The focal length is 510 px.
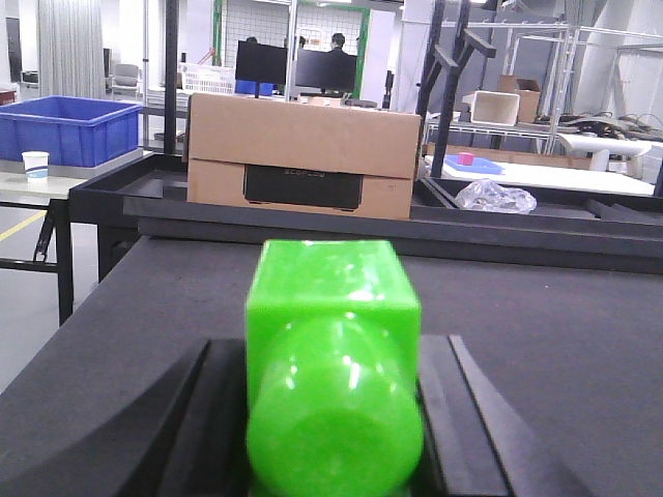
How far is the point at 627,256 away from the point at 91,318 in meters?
1.02

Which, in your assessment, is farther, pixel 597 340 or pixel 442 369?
pixel 597 340

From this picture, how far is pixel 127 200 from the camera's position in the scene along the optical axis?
3.364 feet

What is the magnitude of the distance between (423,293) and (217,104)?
528 millimetres

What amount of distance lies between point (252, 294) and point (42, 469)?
0.04 metres

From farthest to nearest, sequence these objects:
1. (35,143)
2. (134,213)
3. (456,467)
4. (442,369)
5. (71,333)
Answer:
(35,143) → (134,213) → (71,333) → (442,369) → (456,467)

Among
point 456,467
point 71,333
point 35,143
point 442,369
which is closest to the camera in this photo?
point 456,467

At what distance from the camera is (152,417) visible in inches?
3.28

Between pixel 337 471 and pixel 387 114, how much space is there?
0.94m

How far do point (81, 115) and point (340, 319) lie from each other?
2003 millimetres

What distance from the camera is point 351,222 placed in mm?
1033

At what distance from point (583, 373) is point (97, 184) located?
1.31 meters

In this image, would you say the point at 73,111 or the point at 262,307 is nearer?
the point at 262,307

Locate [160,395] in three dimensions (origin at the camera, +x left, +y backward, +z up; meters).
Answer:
(0.028, -0.091, -0.030)

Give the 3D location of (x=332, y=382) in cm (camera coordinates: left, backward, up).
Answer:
(-0.2, -7.9, -2.4)

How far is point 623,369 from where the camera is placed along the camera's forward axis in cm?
70.1

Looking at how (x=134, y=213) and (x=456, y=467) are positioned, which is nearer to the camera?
(x=456, y=467)

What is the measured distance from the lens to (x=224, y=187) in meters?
1.06

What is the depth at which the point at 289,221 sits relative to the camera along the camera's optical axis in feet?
3.39

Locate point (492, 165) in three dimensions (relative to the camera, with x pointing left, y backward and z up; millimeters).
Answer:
(-806, -2395, 286)

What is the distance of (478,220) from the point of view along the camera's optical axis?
1.29 meters

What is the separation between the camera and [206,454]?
82 millimetres

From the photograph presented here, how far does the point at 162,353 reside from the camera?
0.64 metres
